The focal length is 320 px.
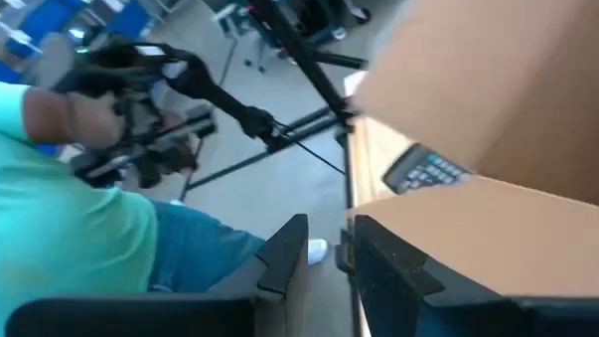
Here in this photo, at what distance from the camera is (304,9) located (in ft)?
8.689

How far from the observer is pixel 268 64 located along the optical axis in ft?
10.298

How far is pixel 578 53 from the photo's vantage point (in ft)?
0.570

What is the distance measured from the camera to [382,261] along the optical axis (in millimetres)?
76

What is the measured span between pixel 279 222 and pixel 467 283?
72.58 inches

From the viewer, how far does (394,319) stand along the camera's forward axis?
7.0 cm

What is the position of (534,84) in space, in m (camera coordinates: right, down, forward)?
(0.129, -0.046, 0.176)

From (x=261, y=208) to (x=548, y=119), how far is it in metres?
1.925

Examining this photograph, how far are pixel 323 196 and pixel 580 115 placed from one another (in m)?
1.625

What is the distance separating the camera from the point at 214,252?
3.159 ft

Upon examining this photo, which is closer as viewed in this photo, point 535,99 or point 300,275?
point 300,275

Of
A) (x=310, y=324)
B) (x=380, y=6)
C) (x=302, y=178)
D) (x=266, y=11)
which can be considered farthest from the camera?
(x=380, y=6)

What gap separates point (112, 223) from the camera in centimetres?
65.1

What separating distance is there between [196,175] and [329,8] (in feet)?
5.746

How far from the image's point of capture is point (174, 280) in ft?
2.819

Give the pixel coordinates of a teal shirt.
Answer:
[69, 209]

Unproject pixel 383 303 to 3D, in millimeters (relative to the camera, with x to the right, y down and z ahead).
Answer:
(20, 32, 76)
